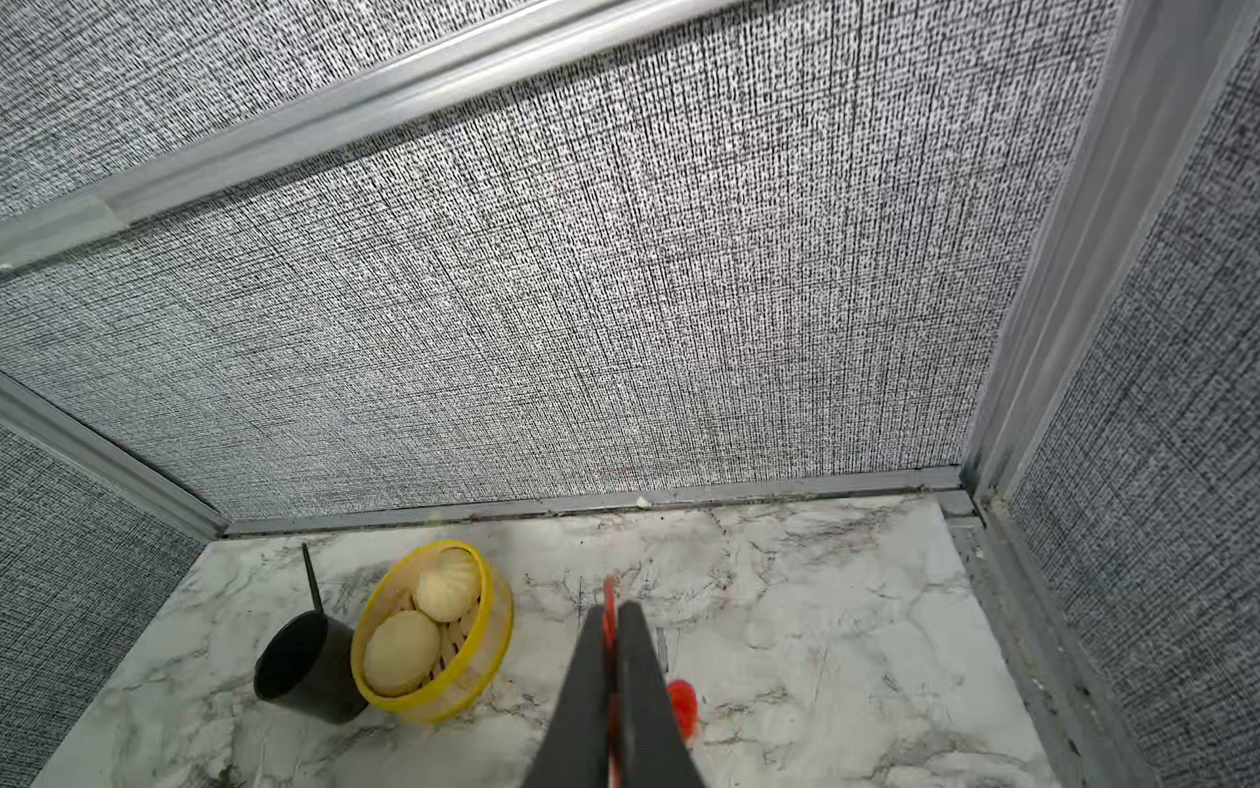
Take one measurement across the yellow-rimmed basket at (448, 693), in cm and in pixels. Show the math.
True span ≈ 17.3 cm
Opposite edges: (369, 597), (498, 665)
Apparent span = √((498 - 369)² + (665 - 597)²) = 146 px
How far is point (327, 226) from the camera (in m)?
0.394
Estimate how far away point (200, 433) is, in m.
0.642
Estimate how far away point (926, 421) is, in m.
0.455
